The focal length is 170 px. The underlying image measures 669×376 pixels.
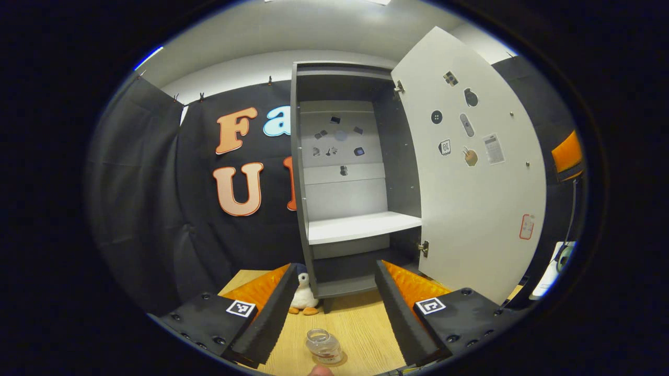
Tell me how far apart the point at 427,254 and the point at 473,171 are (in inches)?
12.42

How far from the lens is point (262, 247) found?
33.01 inches

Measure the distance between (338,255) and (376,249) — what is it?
0.177m

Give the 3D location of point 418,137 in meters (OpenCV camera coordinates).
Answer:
(0.245, -0.182, 0.442)

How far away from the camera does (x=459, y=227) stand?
0.316 meters

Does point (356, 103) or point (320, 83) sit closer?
point (320, 83)

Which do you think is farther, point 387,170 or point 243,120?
point 243,120

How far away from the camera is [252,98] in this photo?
873 millimetres

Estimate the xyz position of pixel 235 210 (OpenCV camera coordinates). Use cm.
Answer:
(-56.9, 12.8, 81.7)

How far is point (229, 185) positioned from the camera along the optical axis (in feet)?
2.677

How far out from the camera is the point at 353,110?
749 mm

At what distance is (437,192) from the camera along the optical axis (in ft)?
1.300

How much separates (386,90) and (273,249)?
1060mm

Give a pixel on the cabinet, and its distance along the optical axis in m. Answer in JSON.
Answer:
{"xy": [345, 172], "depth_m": 0.727}

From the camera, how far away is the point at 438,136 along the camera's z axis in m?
0.358

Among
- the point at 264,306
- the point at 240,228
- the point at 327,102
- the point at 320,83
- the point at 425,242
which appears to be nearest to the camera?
the point at 264,306

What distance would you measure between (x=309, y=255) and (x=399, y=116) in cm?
59.5

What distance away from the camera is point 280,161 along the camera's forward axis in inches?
34.37
